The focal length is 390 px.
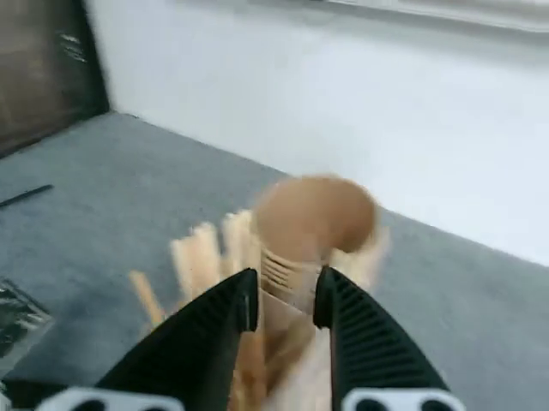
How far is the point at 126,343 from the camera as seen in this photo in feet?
1.102

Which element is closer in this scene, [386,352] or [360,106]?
[386,352]

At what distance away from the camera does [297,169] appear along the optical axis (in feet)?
1.827

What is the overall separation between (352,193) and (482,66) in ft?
0.743

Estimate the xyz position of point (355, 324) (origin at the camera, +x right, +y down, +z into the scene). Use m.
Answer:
(0.018, 0.030, 0.098)

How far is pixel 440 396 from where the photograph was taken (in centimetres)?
7.4

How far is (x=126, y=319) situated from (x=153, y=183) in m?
0.204

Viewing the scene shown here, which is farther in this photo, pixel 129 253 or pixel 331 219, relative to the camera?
pixel 129 253

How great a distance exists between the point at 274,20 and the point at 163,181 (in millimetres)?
244

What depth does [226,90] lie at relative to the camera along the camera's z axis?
549 mm

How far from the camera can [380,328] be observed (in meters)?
0.096

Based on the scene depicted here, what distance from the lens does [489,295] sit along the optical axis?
1.294 feet

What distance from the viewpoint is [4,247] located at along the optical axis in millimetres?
411

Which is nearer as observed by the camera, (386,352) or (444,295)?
(386,352)

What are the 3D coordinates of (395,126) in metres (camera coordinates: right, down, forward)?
(0.125, -0.090, 0.439)

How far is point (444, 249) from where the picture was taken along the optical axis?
441mm

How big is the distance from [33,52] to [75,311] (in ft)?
1.545

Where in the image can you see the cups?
(311, 222)
